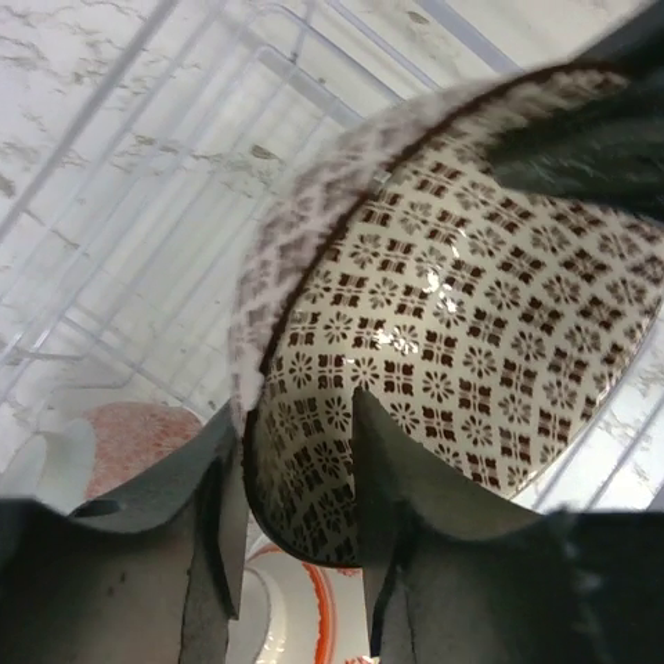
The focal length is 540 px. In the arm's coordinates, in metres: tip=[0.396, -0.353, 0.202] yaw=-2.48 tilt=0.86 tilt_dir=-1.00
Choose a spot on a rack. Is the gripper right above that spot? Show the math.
Rack: at (122, 241)
Where the gripper would land: (303, 401)
Offset right in the image ~ -0.089 m
Offset up in the image ~ 0.069 m
Image right, in the arm's axes = (cos(yaw), sin(yaw)) = (cos(-2.48), sin(-2.48)) = (-0.789, -0.614)
Image up, in the arm's axes = (-sin(yaw), cos(yaw)) = (0.614, -0.789)
Move = offset right * image right + offset up * image up = -0.089 * (-0.789, -0.614) + 0.069 * (0.614, -0.789) = (0.113, 0.000) m
Target = tip + move = (0.396, -0.353) + (0.113, 0.000) = (0.509, -0.353) m
Distance to move = sqrt(0.113**2 + 0.000**2) = 0.113 m
Lined up (within 0.02 m)? 0.113 >= 0.02, so no
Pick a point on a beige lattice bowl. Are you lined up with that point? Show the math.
Beige lattice bowl: at (490, 310)
Where the gripper would land: (303, 401)
Offset right in the image ~ 0.059 m
Offset up in the image ~ 0.025 m
Image right, in the arm's axes = (cos(yaw), sin(yaw)) = (cos(-2.48), sin(-2.48)) = (-0.789, -0.614)
Image up, in the arm's axes = (-sin(yaw), cos(yaw)) = (0.614, -0.789)
Move = offset right * image right + offset up * image up = 0.059 * (-0.789, -0.614) + 0.025 * (0.614, -0.789) = (-0.031, -0.056) m
Target = tip + move = (0.396, -0.353) + (-0.031, -0.056) = (0.365, -0.409) m
Distance to move = sqrt((-0.031)**2 + (-0.056)**2) = 0.064 m
Lined up (within 0.02 m)? 0.064 >= 0.02, so no
